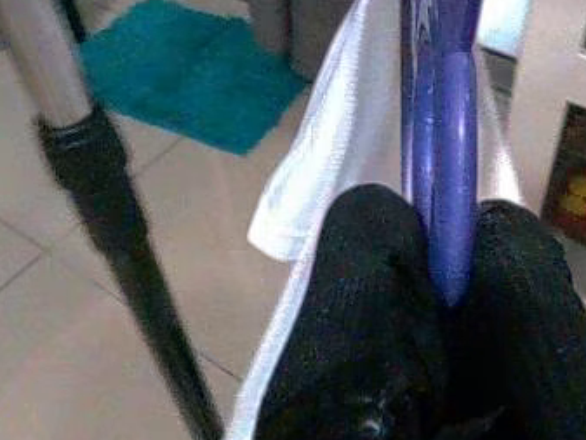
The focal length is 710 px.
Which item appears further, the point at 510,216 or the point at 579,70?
the point at 579,70

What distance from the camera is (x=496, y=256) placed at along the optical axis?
0.250 ft

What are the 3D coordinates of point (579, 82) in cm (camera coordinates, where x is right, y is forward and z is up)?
(29.5, 68.2, 14.1)

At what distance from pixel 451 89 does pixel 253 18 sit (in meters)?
1.26

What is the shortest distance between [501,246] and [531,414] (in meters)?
0.02

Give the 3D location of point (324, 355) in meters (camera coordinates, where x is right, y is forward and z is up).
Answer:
(0.003, 0.065, -0.012)

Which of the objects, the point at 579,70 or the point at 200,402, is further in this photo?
the point at 579,70

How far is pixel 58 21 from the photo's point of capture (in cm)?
23.8

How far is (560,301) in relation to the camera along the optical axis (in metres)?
0.07

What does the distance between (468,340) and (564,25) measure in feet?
2.17

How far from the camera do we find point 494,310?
7.1 centimetres

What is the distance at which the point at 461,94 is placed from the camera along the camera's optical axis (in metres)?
0.08

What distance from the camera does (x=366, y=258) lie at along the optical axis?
73 mm

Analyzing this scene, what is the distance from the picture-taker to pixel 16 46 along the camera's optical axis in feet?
0.76

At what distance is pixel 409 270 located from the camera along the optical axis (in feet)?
0.24

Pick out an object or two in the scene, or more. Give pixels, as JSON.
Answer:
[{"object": "purple hanger", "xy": [444, 80]}]

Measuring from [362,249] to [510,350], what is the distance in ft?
0.06
